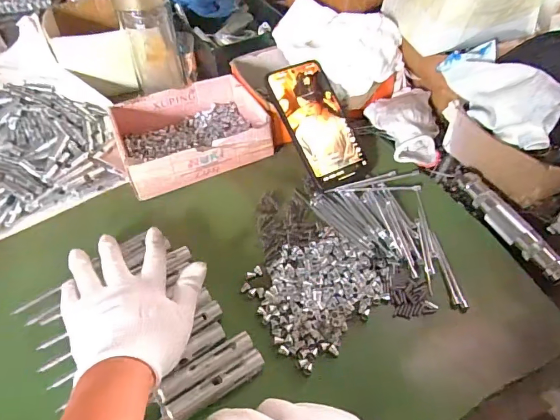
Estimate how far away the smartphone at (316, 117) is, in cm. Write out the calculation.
Edge pixels: (288, 66), (346, 182)
True size parallel to the image plane ~ 15.7 cm
Apparent size = sqrt((346 - 288)**2 + (182 - 66)**2) = 130 px
Focal length ~ 420 px
Depth = focal length * true size / apparent size = 420 * 15.7 / 130 = 50.7 cm
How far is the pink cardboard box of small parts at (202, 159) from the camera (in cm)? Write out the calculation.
Edge pixels: (119, 156), (262, 108)
True size parallel to the image plane ~ 19.0 cm
Apparent size = sqrt((262 - 119)**2 + (156 - 108)**2) = 151 px
Depth = focal length * true size / apparent size = 420 * 19.0 / 151 = 52.8 cm
